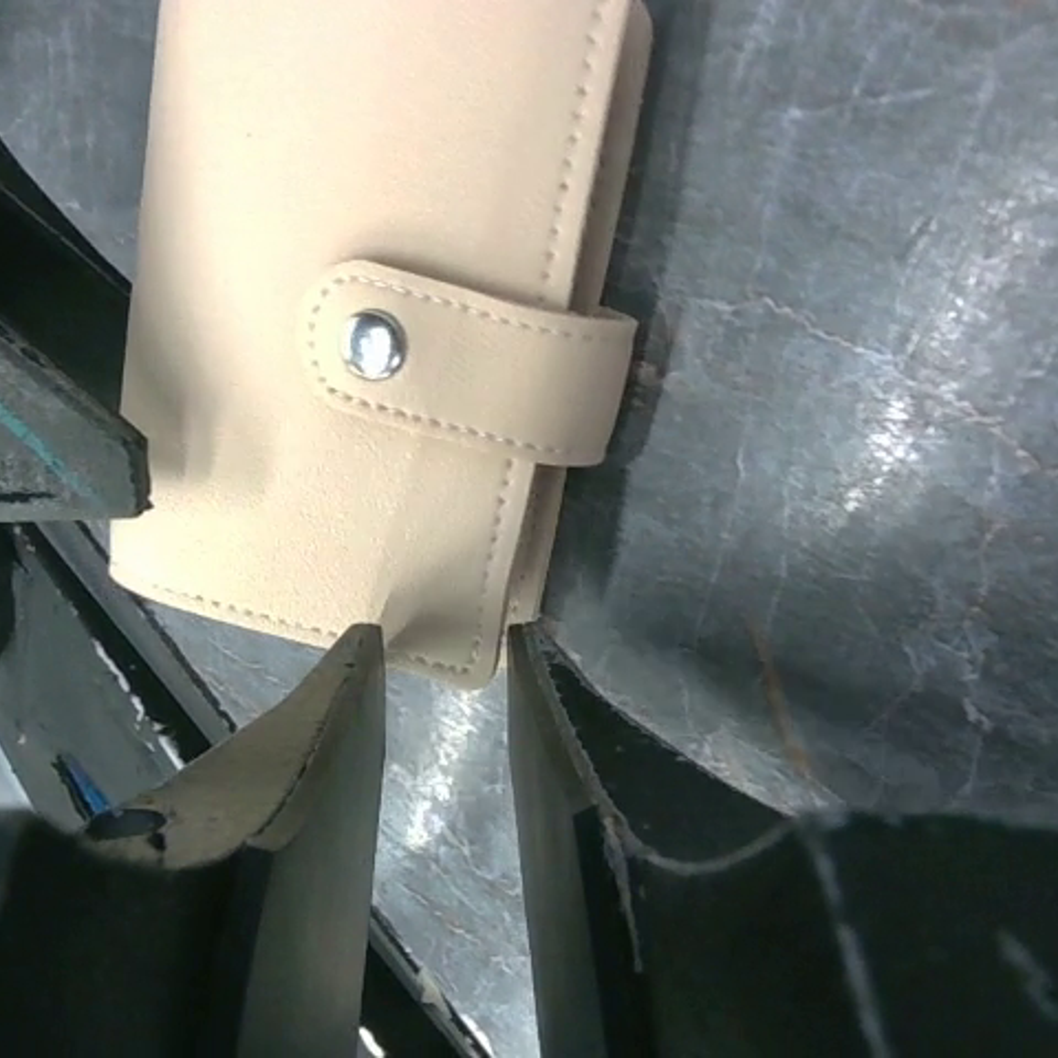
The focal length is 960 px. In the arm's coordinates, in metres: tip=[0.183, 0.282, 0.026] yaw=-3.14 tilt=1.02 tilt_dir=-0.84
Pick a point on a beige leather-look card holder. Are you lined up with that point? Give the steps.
Beige leather-look card holder: at (378, 351)
Going straight down, the gripper lands at: (446, 642)
Offset right in the image ≈ -0.002 m
Offset up in the image ≈ 0.045 m
Image right, in the arm's axes = (cos(yaw), sin(yaw)) = (cos(-3.14), sin(-3.14)) = (-1.000, -0.002)
Image up, in the arm's axes = (-sin(yaw), cos(yaw)) = (0.002, -1.000)
Move = offset right · image right + offset up · image up = -0.002 · (-1.000, -0.002) + 0.045 · (0.002, -1.000) = (0.002, -0.045) m
New position = tip + move = (0.183, 0.282) + (0.002, -0.045) = (0.185, 0.237) m
Length of the move = √(0.002² + (-0.045)²) = 0.045 m
Lined up (within 0.02 m)? 0.045 ≥ 0.02, so no
